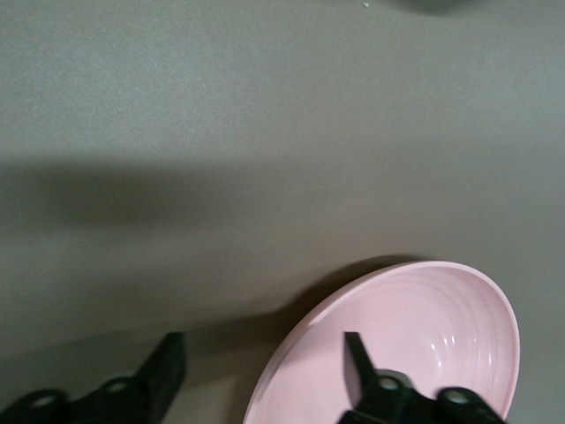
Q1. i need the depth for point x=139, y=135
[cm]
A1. 14

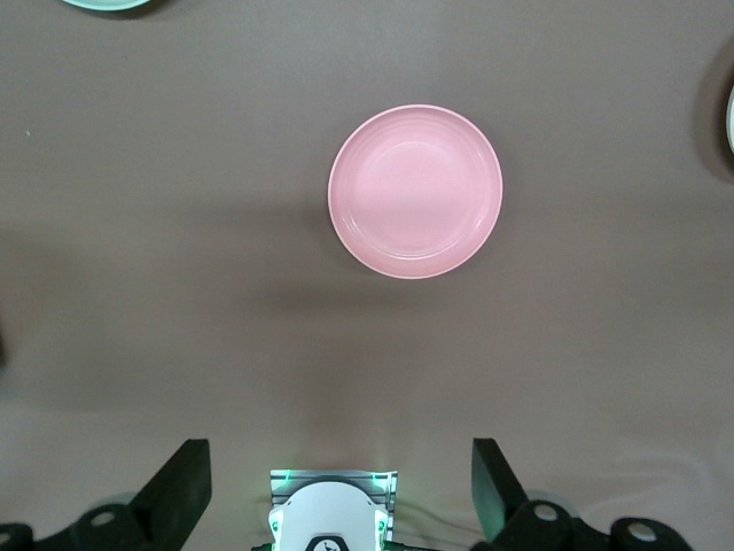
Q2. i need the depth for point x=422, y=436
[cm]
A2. 66

